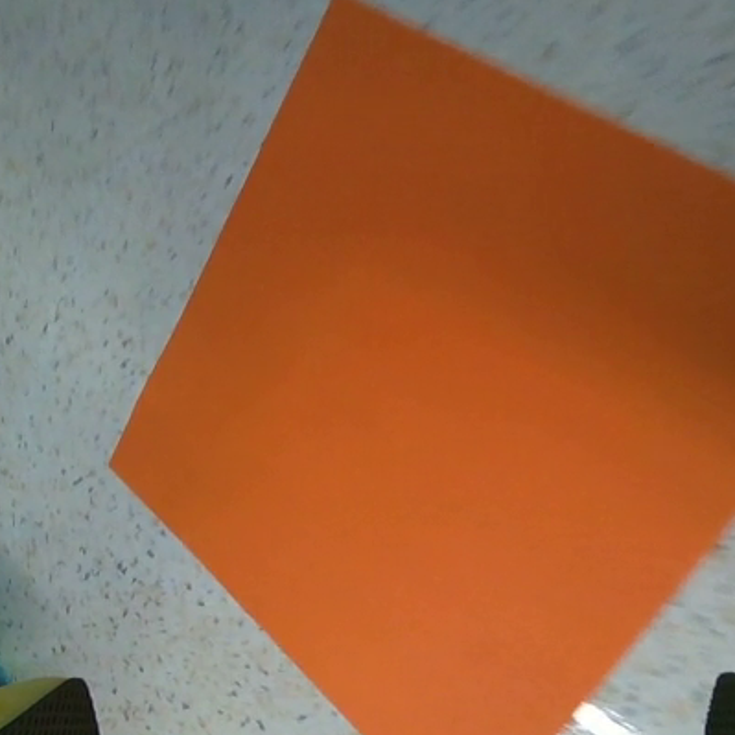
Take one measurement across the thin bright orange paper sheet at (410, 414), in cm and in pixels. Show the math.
True size ≈ 18.9 cm
Edges: (252, 612), (634, 135)
Size in the image = √((634 − 252)² + (612 − 135)²) = 611 px
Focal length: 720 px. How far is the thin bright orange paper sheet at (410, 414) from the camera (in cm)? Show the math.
Distance = focal length × true size ÷ size in the image = 720 × 18.9 ÷ 611 = 22.3 cm
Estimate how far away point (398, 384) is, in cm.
22.1
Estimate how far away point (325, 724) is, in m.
0.24
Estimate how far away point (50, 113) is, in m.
0.31
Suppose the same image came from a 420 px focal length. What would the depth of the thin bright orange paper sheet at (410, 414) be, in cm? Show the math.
Distance = focal length × true size ÷ size in the image = 420 × 18.9 ÷ 611 = 13.0 cm
